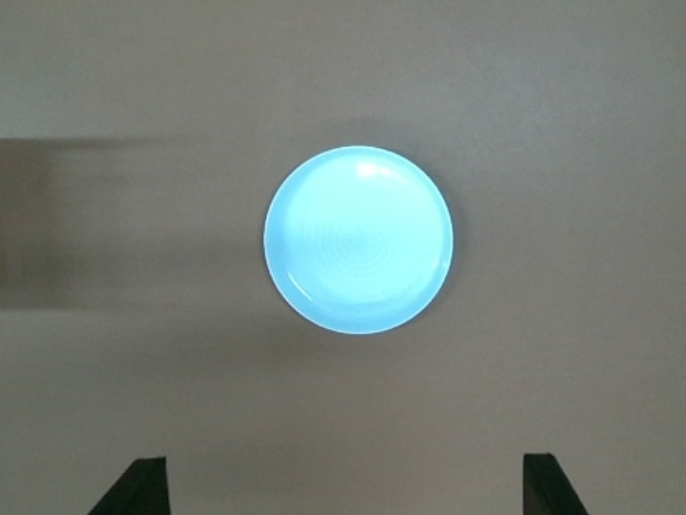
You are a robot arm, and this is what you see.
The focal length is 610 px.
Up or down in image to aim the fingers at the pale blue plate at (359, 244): up
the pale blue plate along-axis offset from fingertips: 44.1 centimeters
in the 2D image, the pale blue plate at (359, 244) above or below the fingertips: above
